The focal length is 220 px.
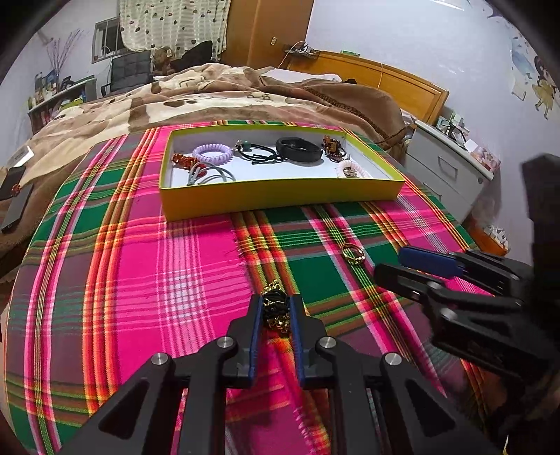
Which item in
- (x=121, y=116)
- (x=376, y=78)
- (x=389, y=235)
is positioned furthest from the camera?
(x=376, y=78)

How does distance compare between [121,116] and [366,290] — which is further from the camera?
[121,116]

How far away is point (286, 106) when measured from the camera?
0.71 m

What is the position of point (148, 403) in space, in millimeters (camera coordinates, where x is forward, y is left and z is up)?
(42, 38, -47)

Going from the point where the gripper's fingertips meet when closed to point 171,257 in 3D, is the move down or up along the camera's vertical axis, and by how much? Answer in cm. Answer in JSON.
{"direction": "up", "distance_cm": 2.5}

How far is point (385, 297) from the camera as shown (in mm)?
153

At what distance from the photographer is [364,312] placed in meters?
0.14

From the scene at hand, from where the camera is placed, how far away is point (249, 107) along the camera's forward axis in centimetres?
62.3

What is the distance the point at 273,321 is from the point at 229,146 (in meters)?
0.23

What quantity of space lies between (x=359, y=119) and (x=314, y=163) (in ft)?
2.07

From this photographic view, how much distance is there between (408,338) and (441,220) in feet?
0.73

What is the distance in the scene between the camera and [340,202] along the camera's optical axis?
0.23m

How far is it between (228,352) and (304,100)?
1.03 meters

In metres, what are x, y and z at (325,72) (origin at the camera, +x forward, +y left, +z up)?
(1.285, -0.385, 1.387)

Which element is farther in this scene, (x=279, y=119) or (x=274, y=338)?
(x=279, y=119)

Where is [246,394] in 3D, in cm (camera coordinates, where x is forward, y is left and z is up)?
(9.6, 1.7, -8.2)

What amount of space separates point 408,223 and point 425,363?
0.17 meters

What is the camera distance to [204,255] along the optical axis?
6.01 inches

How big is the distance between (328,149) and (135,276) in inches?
11.70

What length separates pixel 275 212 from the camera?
0.20 m

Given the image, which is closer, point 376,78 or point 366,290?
point 366,290

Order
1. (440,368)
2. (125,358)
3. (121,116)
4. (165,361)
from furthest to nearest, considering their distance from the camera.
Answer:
1. (121,116)
2. (440,368)
3. (125,358)
4. (165,361)

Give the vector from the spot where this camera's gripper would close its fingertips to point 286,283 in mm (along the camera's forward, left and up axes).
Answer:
(19, -7, 8)

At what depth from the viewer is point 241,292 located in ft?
0.45

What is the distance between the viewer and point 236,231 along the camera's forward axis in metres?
0.17

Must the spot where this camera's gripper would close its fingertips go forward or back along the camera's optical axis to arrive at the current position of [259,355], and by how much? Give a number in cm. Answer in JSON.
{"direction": "back", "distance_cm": 1.8}

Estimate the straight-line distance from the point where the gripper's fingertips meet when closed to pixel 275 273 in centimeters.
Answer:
2.7
